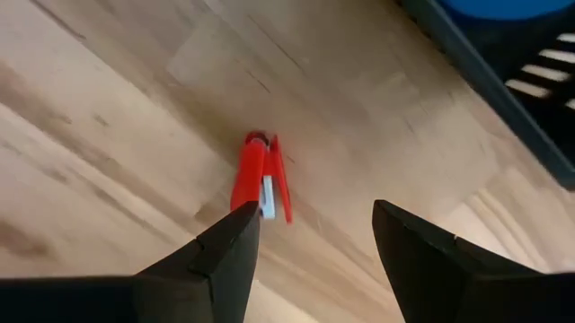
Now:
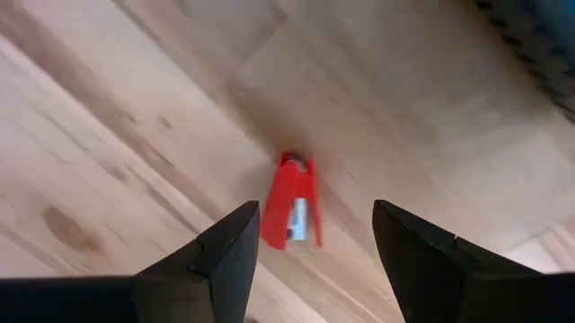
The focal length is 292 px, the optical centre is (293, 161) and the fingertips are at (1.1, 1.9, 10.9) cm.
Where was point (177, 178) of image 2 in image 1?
[121, 175]
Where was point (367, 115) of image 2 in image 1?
[300, 100]
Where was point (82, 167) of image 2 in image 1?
[17, 172]
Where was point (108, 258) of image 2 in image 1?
[58, 262]
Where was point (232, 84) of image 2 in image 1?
[162, 76]
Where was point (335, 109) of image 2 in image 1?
[268, 96]
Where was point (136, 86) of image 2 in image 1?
[64, 86]
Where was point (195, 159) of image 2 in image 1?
[136, 154]
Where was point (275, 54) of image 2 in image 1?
[204, 48]
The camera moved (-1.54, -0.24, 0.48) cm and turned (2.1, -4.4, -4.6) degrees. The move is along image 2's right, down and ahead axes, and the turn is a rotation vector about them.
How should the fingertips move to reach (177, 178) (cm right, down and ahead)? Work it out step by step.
Same point in image 1: (121, 175)
Lens distortion: small
Corrected for the turn = (121, 175) rotated by (-2.1, 4.4, 4.6) degrees = (149, 173)
Disparity in x = 149 - 177 = -28 px
Pixels from centre = 149 - 293 = -144 px
Depth = (focal length · move right - pixels from centre · move ahead) / disparity = (292 · (-1.54) - (-144) · 0.48) / (-28) = (-449.68 - (-69.12)) / (-28) = -380.56 / (-28) = 13.6 cm
Right of the camera = (x - centre x) · depth / focal length = (177 - 293) · 13.6 / 292 = -5.4 cm
Down from the camera = (y - centre y) · depth / focal length = (178 - 161) · 13.6 / 292 = 0.8 cm
From the fingertips = (right, down, depth) - fingertips = (-5.4, 0.8, 13.6) - (1.1, 1.9, 10.9) = (-6.5, -1.1, 2.7) cm
Is that point where the fingertips would close? no
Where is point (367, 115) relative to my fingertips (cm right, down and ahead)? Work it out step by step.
Same point in image 1: (300, 100)
Lens distortion: small
Corrected for the turn = (300, 100) rotated by (-2.1, 4.4, 4.6) degrees = (327, 112)
Disparity in x = 327 - 367 = -40 px
Pixels from centre = 327 - 293 = 34 px
Depth = (focal length · move right - pixels from centre · move ahead) / disparity = (292 · (-1.54) - 34 · 0.48) / (-40) = (-449.68 - 16.32) / (-40) = -466 / (-40) = 11.7 cm
Right of the camera = (x - centre x) · depth / focal length = (367 - 293) · 11.7 / 292 = 3.0 cm
Down from the camera = (y - centre y) · depth / focal length = (115 - 161) · 11.7 / 292 = -1.8 cm
From the fingertips = (right, down, depth) - fingertips = (3.0, -1.8, 11.7) - (1.1, 1.9, 10.9) = (1.9, -3.7, 0.8) cm
Is that point where the fingertips would close? no
